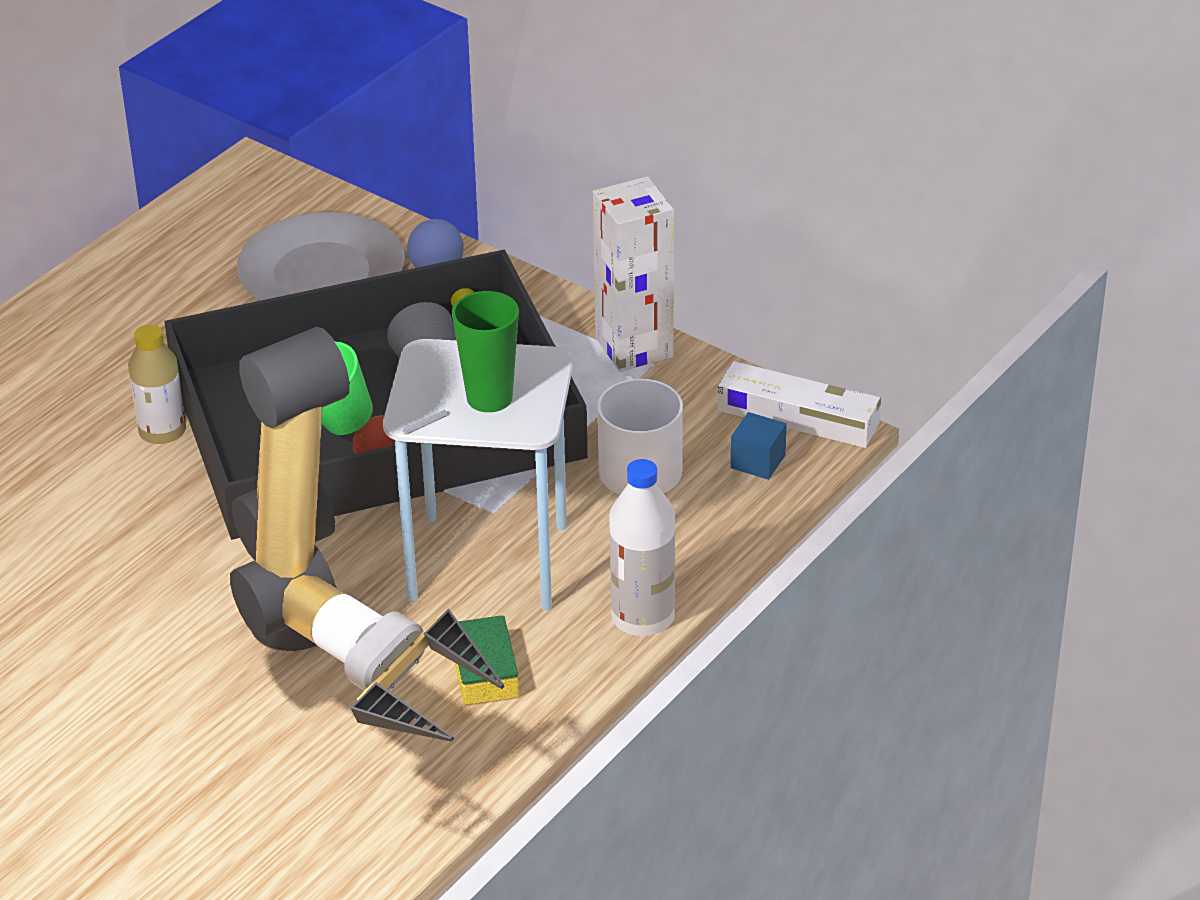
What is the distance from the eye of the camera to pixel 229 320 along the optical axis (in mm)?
3270

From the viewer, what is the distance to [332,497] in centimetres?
308.9

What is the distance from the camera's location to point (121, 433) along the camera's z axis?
321.7 cm

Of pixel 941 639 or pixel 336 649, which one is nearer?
pixel 336 649

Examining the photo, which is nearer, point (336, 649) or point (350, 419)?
point (336, 649)

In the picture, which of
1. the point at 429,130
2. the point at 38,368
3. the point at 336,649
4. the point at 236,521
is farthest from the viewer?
the point at 429,130

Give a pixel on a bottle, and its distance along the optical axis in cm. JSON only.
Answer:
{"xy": [642, 554], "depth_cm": 288.7}

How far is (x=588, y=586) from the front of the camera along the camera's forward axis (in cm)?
301.8

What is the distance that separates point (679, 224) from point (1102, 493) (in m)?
0.93

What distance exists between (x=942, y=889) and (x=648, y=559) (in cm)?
62.0

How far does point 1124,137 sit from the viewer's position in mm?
5061

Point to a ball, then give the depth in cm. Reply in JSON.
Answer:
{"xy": [434, 243], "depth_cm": 338.3}

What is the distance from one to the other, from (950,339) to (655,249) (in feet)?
5.02

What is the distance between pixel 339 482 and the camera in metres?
3.08

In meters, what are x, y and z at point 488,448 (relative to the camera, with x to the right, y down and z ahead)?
(-0.120, -0.002, 3.118)

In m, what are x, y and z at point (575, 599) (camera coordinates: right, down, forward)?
(-0.025, 0.155, 3.003)

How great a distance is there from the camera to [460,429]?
285.1 centimetres

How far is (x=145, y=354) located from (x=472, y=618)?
47.9cm

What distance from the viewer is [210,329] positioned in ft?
10.73
